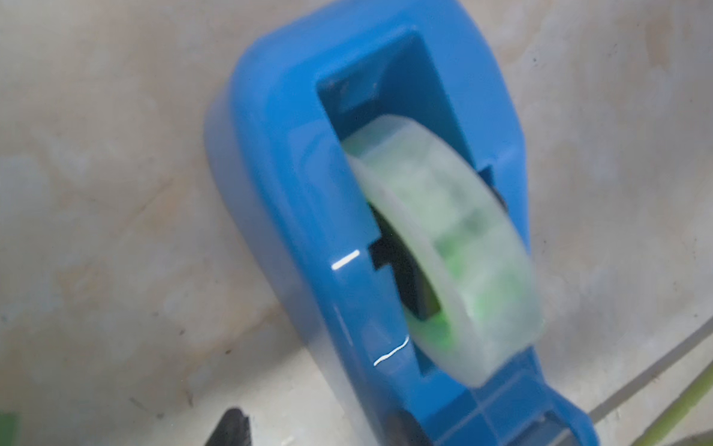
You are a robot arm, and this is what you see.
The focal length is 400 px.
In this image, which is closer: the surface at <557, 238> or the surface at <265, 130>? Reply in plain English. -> Of the surface at <557, 238> and the surface at <265, 130>, the shallower in depth is the surface at <265, 130>.
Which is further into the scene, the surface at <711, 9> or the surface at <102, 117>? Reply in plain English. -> Between the surface at <711, 9> and the surface at <102, 117>, the one lying at greater depth is the surface at <711, 9>.
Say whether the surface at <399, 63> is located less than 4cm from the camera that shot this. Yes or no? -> no
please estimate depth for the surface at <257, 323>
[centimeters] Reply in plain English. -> The camera's distance to the surface at <257, 323> comes out to 10.9cm.
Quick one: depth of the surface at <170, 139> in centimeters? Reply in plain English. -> The estimated depth of the surface at <170, 139> from the camera is 9.4cm.
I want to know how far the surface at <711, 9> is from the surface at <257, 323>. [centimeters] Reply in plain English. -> The segment joining the surface at <711, 9> and the surface at <257, 323> has a length of 20.3cm.
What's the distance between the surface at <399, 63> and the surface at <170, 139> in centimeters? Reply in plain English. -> The direct distance between the surface at <399, 63> and the surface at <170, 139> works out to 5.8cm.
